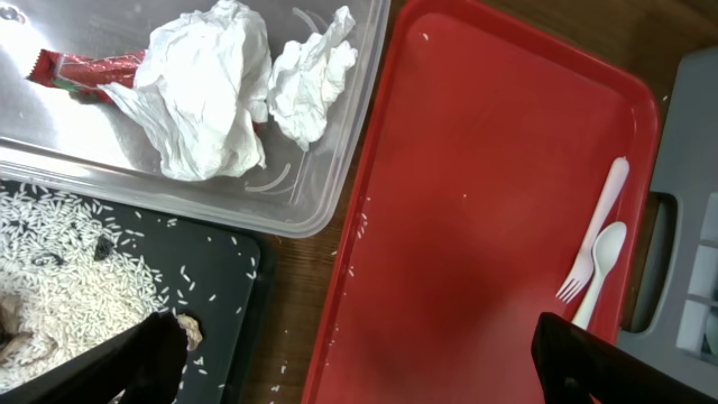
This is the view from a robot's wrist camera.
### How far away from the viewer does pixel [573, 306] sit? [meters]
0.36m

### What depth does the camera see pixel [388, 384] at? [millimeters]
308mm

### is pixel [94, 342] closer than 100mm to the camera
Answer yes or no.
no

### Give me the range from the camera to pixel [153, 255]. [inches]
10in

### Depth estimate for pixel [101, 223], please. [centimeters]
25cm

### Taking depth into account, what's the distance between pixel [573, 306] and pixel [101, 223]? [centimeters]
42cm

